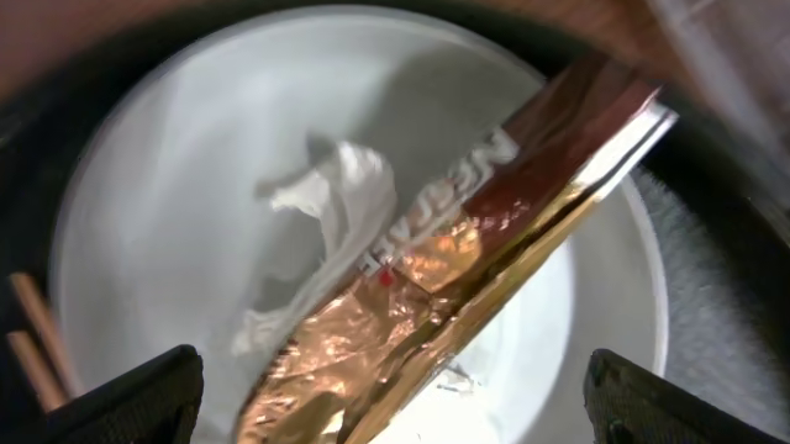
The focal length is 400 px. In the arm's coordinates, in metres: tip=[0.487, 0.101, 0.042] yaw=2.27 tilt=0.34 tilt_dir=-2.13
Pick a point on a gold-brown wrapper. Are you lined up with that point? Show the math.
Gold-brown wrapper: pixel (368, 349)
Where the gripper would land: (393, 357)
Gap right in the picture ≈ -0.007 m
Gap up in the picture ≈ 0.001 m
Picture right, in the arm's axes = (cos(yaw), sin(yaw)) = (cos(2.27), sin(2.27)) = (-0.644, 0.765)
Picture up, in the arm's axes = (-sin(yaw), cos(yaw)) = (-0.765, -0.644)
Move = gap right * picture right + gap up * picture up = -0.007 * (-0.644, 0.765) + 0.001 * (-0.765, -0.644) = (0.004, -0.006) m
Target = tip + move = (0.487, 0.101) + (0.004, -0.006) = (0.491, 0.095) m
Distance to move = sqrt(0.004^2 + (-0.006)^2) = 0.007 m
Lined up (within 0.02 m)? 0.007 < 0.02, so yes
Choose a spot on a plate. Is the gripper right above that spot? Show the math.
Plate: pixel (377, 78)
Where the gripper would land: (393, 357)
Gap right in the picture ≈ -0.009 m
Gap up in the picture ≈ 0.076 m
Picture right, in the arm's axes = (cos(yaw), sin(yaw)) = (cos(2.27), sin(2.27)) = (-0.644, 0.765)
Picture up, in the arm's axes = (-sin(yaw), cos(yaw)) = (-0.765, -0.644)
Move = gap right * picture right + gap up * picture up = -0.009 * (-0.644, 0.765) + 0.076 * (-0.765, -0.644) = (-0.052, -0.056) m
Target = tip + move = (0.487, 0.101) + (-0.052, -0.056) = (0.435, 0.045) m
Distance to move = sqrt((-0.052)^2 + (-0.056)^2) = 0.076 m
Lined up (within 0.02 m)? 0.076 >= 0.02, so no
